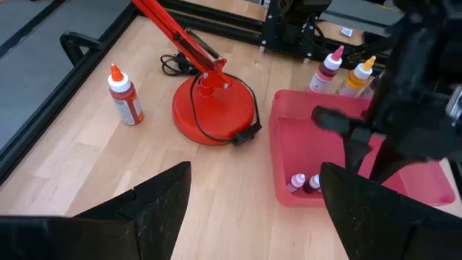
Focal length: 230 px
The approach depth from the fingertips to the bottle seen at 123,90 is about 0.23m.
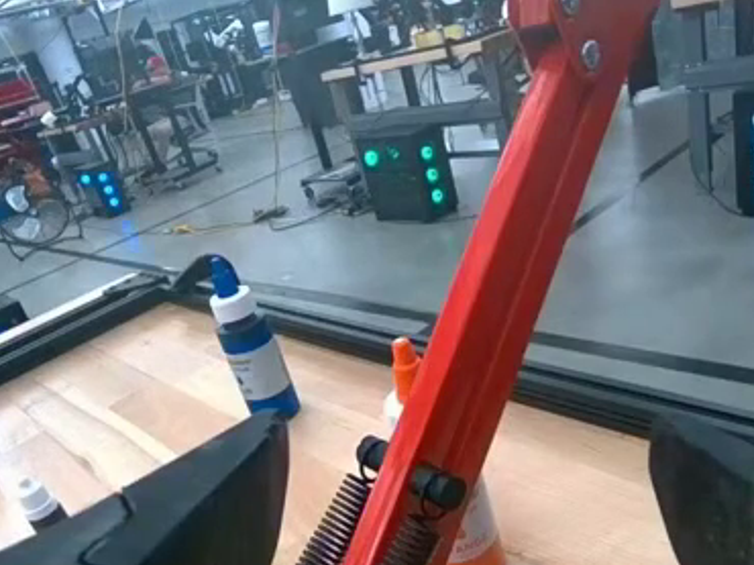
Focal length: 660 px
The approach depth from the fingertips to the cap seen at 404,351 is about 0.14m.
